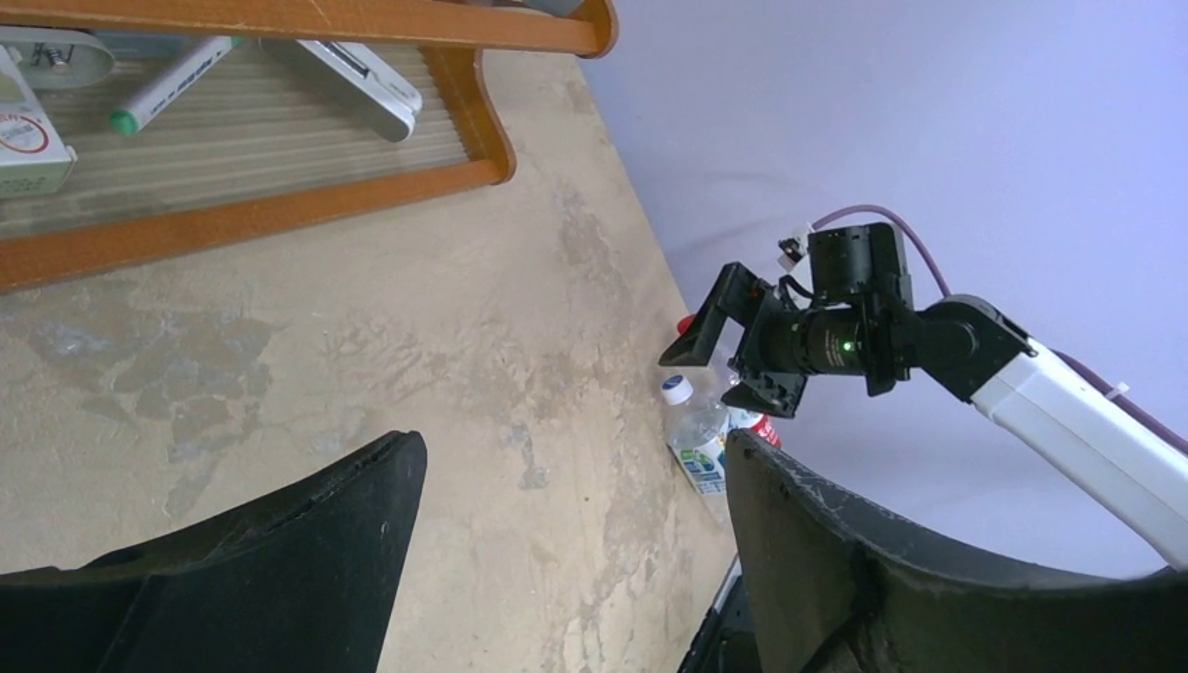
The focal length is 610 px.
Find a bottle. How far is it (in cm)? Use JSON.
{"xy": [695, 414], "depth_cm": 63.1}
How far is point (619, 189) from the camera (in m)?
0.713
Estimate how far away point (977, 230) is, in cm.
61.2
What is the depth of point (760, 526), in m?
0.116
